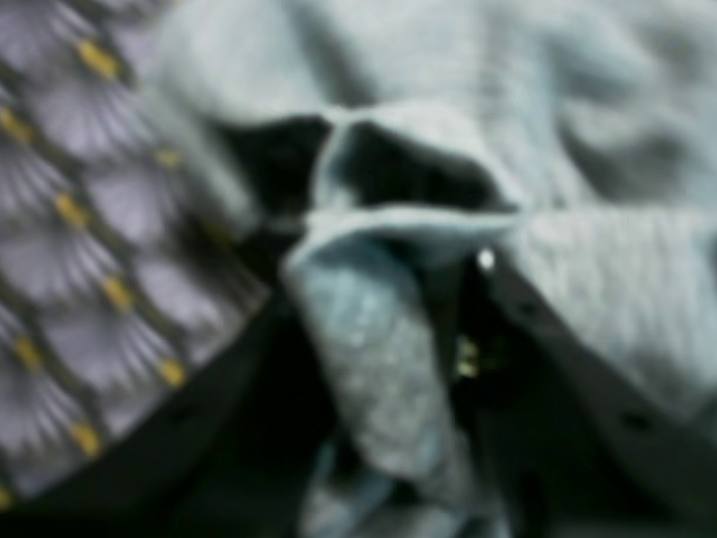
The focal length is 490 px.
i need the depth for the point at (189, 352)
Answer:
5.1 in
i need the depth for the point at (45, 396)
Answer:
5.3 in
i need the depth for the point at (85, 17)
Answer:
5.3 in
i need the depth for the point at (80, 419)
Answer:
5.3 in
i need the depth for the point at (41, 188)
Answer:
5.3 in
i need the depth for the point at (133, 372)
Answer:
5.2 in
